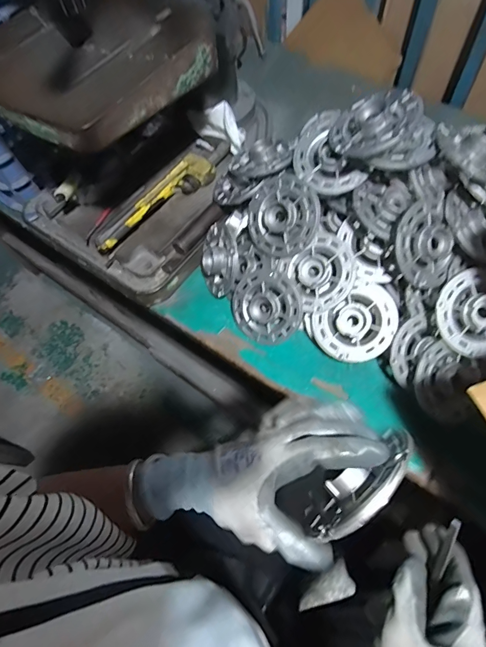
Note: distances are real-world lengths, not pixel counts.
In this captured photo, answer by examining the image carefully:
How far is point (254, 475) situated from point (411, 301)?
13.72 inches

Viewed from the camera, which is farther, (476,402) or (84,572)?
(476,402)

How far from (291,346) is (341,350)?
7.8 centimetres

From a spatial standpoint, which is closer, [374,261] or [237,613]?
[237,613]

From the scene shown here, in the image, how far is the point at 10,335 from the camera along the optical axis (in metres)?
1.445

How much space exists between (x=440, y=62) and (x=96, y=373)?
1.288 m

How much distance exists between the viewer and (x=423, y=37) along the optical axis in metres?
0.787

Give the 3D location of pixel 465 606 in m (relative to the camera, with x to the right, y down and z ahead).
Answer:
(0.152, 0.194, 0.268)

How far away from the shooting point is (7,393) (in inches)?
52.43

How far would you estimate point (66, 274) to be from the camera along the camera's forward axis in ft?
4.138

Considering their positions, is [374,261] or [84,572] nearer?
[84,572]

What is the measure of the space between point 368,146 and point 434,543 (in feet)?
1.396

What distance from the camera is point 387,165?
0.492 m

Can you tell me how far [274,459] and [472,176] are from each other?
42.8 centimetres

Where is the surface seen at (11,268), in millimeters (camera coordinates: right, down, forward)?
(-916, -220, 1550)

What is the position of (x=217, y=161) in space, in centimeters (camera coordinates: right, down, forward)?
(-4.5, -28.2, 68.0)

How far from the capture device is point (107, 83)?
0.442m

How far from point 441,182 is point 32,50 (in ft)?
1.764

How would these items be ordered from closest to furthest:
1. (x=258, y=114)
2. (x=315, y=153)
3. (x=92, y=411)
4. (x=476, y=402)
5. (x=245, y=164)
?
(x=476, y=402) < (x=315, y=153) < (x=245, y=164) < (x=258, y=114) < (x=92, y=411)

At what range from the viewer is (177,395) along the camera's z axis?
130.2cm

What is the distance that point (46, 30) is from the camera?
49.7cm

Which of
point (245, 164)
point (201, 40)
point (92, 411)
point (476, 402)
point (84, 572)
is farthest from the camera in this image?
point (92, 411)

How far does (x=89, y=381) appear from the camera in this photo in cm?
133.8
